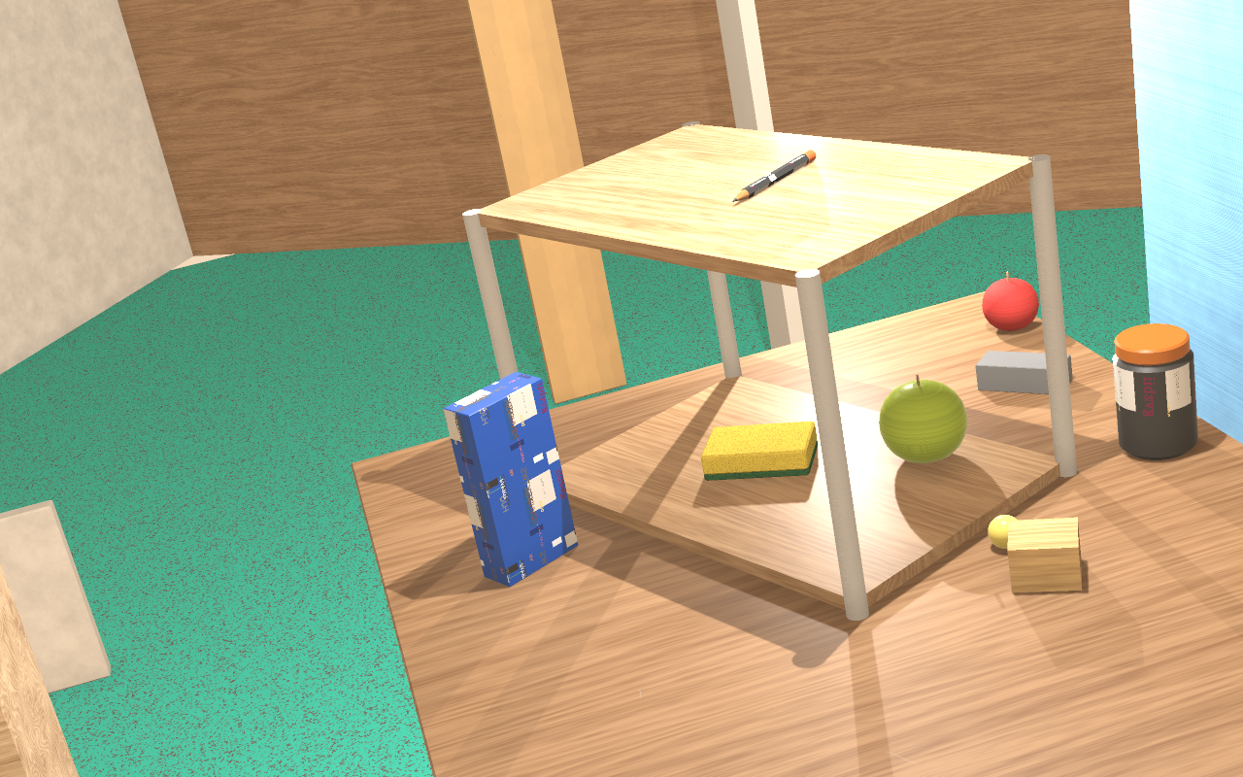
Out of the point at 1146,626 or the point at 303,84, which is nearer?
the point at 1146,626

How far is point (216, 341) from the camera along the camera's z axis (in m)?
5.098

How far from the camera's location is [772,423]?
1.658 m

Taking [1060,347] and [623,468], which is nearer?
[1060,347]

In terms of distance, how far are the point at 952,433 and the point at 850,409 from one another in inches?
7.59

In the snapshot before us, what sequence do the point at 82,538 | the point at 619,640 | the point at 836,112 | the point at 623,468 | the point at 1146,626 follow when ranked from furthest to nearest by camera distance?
the point at 836,112 → the point at 82,538 → the point at 623,468 → the point at 619,640 → the point at 1146,626

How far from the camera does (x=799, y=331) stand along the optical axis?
12.185 ft

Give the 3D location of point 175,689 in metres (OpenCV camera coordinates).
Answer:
(-0.856, 0.576, 3.200)

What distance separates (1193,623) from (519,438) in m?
0.594

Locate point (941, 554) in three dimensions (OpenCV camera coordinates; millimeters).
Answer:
(276, 143, 1439)

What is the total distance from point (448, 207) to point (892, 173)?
4.192 meters

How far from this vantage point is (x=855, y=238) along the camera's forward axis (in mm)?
1319

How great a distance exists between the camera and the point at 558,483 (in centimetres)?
155.1

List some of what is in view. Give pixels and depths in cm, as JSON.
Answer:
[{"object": "jar", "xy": [1155, 391], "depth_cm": 149.6}, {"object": "sponge", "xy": [759, 451], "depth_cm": 160.6}]

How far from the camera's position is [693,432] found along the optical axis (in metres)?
1.738

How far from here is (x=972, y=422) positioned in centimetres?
167.0

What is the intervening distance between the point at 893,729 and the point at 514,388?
47.9 cm

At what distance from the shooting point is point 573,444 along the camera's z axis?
179.9cm
